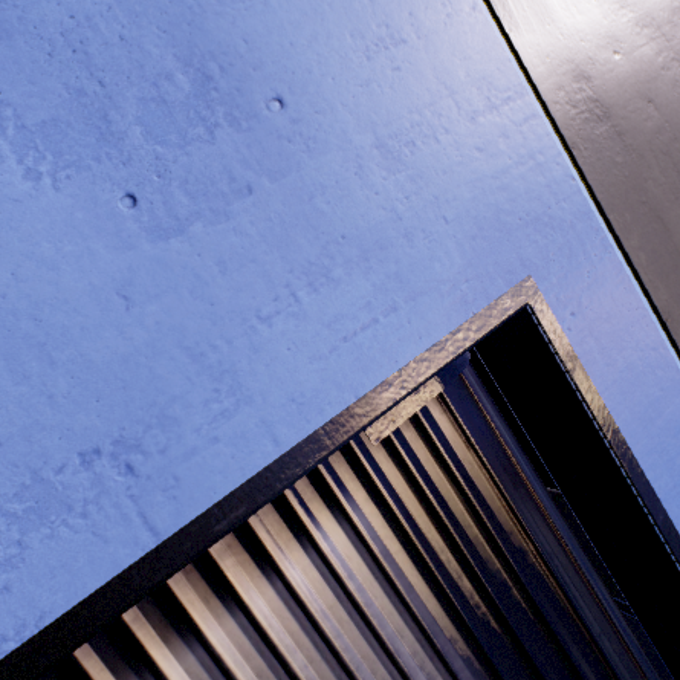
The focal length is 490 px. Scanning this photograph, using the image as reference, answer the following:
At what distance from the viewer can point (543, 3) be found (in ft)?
5.87

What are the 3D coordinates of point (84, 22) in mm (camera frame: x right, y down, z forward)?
(-627, -795, 1307)

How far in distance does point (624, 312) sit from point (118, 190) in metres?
1.69

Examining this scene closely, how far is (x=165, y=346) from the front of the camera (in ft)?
4.14

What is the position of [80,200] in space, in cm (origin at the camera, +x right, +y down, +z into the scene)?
(-61, -33, 125)

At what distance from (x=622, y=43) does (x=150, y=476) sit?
234 centimetres

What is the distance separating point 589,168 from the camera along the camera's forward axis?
1.76 meters

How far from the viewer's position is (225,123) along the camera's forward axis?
4.52 ft

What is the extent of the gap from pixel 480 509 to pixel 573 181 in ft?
4.22

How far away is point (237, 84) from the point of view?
1.40 metres

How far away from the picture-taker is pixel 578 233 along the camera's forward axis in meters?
1.70

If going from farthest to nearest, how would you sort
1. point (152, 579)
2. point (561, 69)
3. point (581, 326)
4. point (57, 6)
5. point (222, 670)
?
point (561, 69) → point (581, 326) → point (222, 670) → point (57, 6) → point (152, 579)

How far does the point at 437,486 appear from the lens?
1.78 metres

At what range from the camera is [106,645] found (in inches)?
56.7

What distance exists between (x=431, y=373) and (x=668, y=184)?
1380mm

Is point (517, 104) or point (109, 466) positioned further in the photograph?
point (517, 104)

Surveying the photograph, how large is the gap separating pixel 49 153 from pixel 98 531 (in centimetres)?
89

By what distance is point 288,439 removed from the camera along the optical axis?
1318mm

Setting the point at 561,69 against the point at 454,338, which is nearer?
the point at 454,338

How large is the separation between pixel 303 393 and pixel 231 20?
1.06 metres

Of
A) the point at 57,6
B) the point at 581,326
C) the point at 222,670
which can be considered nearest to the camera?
the point at 57,6

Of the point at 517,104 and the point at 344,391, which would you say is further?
the point at 517,104

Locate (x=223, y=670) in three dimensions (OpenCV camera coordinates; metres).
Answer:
(-0.34, 0.99, 1.51)
